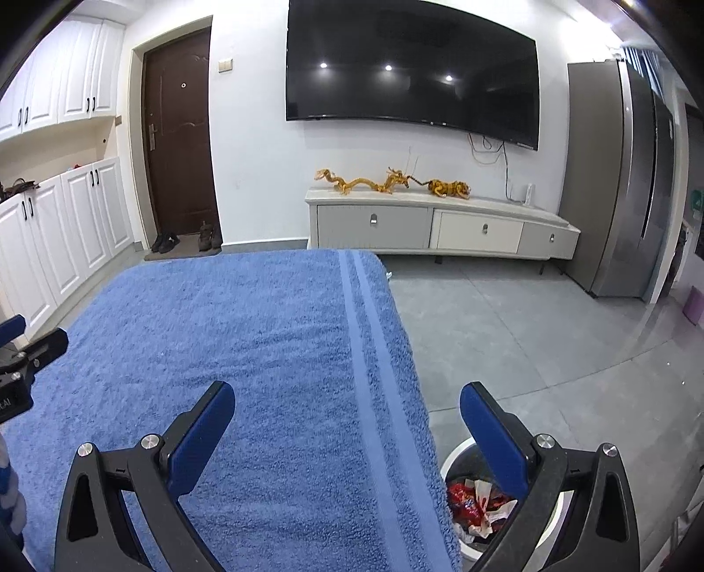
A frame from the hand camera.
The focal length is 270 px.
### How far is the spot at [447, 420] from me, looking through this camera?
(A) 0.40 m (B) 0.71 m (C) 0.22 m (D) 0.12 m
B

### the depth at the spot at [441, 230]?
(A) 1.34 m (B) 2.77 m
A

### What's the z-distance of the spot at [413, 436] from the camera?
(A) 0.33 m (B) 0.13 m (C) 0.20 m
C

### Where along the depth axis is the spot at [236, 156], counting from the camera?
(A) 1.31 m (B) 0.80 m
A

